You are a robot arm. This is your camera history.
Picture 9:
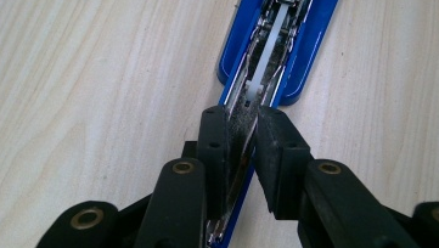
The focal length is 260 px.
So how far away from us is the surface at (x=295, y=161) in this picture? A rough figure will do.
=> 8 cm
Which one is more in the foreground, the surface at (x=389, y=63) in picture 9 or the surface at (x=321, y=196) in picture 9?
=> the surface at (x=321, y=196) in picture 9
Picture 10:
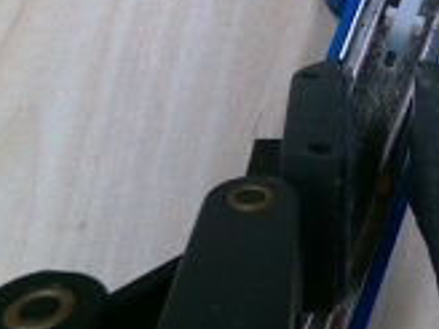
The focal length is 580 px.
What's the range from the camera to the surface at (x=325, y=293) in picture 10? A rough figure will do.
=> 8 cm
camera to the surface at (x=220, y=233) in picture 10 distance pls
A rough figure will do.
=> 7 cm
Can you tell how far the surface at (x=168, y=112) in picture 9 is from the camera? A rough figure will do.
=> 15 cm
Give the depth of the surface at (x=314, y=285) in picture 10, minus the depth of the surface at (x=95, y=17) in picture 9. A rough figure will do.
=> -8 cm
